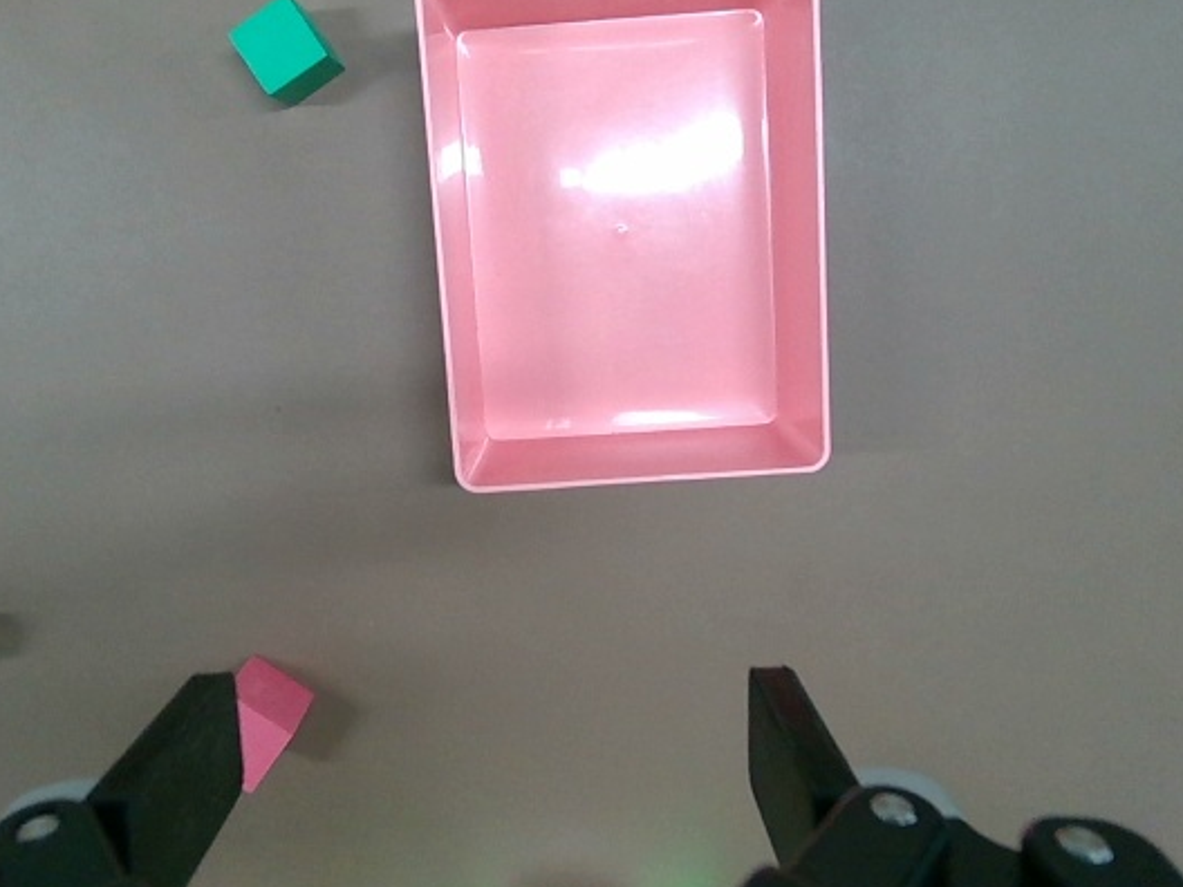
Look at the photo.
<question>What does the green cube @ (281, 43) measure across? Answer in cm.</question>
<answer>5.2 cm</answer>
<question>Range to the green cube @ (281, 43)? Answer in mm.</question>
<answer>566 mm</answer>
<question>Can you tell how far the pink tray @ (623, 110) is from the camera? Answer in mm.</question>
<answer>613 mm</answer>
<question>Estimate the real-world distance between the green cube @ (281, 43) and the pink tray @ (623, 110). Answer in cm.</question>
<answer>23.5 cm</answer>
